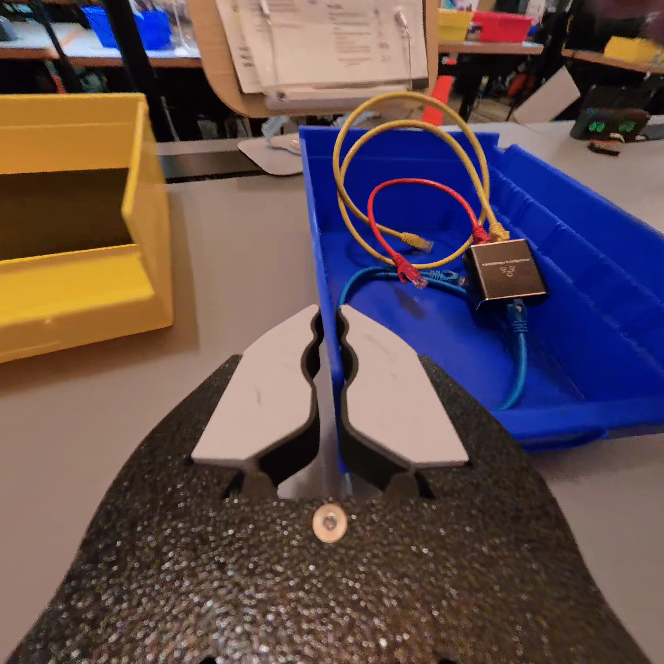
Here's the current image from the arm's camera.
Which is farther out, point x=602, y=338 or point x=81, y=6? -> point x=81, y=6
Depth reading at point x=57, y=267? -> 27 cm
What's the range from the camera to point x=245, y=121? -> 178 cm
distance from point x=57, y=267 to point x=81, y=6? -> 353 cm
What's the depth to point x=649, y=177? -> 52 cm
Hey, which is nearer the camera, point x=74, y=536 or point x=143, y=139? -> point x=74, y=536
